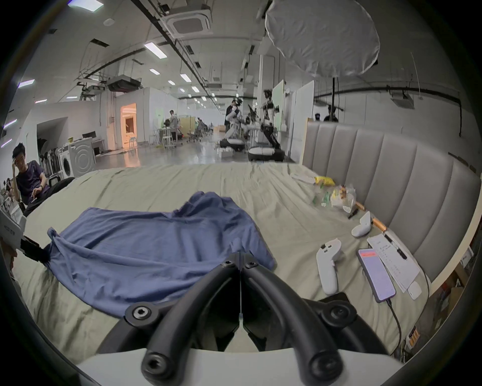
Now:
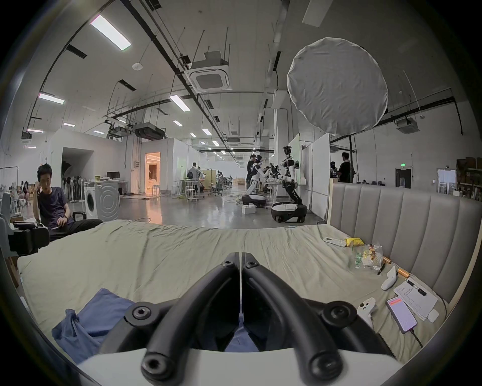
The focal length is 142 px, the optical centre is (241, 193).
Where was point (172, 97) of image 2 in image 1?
[147, 45]
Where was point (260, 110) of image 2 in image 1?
[245, 56]
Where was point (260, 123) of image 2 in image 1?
[244, 70]
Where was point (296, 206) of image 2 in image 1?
[273, 150]
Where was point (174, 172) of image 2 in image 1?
[151, 121]
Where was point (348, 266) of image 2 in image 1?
[313, 201]
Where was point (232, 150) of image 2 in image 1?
[213, 96]
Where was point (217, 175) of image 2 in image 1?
[196, 122]
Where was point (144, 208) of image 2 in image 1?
[122, 162]
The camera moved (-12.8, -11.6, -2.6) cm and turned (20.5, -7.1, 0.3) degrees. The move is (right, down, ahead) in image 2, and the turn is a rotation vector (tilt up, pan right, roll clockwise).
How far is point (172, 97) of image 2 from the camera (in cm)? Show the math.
In image 1: (147, 45)
Lens distortion: too large to triangulate
Depth by eye ~ 345.1 cm
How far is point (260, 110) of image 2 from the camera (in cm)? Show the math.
In image 1: (245, 56)
Lens distortion: too large to triangulate
Depth by eye ~ 634.3 cm
